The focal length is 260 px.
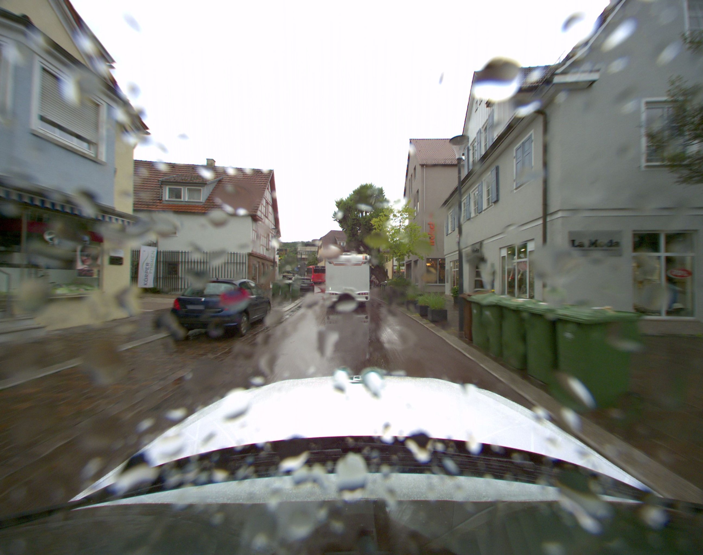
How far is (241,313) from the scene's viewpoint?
6.65m

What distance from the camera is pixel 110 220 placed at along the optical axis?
7569 mm

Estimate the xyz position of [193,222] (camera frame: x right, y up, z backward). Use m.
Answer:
(-11.42, 3.67, -18.42)

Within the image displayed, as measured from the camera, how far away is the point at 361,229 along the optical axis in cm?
2579

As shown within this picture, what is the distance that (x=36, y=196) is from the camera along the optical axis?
5.79 m

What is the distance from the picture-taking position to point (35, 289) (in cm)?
635

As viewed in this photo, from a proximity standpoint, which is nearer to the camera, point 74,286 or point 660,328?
point 660,328

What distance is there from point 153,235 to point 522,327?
21.8 m

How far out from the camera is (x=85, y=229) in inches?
286

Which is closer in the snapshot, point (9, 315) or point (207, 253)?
point (9, 315)

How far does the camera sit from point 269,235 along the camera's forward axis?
24.6 meters

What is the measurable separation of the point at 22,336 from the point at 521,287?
13.7 metres

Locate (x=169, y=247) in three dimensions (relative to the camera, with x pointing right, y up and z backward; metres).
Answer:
(-12.86, 1.93, -18.13)

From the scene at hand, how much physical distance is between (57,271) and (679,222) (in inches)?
633

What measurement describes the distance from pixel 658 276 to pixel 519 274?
10.9ft

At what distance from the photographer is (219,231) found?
61.3ft

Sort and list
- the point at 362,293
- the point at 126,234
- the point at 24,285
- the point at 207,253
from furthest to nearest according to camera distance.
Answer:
1. the point at 207,253
2. the point at 362,293
3. the point at 126,234
4. the point at 24,285

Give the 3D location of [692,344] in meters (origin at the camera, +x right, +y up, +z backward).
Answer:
(7.51, -1.50, -5.87)

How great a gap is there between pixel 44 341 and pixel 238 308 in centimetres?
382

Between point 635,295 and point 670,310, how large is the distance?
0.71 meters

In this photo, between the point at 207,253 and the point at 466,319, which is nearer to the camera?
the point at 466,319

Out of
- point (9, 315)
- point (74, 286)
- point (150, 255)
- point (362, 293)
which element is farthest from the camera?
point (150, 255)

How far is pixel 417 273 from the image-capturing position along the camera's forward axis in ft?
89.1
